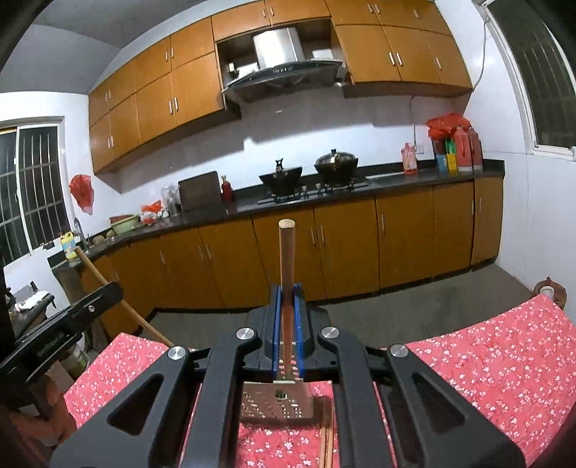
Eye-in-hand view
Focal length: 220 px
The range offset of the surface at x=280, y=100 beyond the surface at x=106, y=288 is five feet.
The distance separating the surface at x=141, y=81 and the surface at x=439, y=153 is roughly nine feet.
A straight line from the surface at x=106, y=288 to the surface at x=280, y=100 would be six feet long.
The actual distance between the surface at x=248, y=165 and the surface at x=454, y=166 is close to six feet.
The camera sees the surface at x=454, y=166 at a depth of five feet.
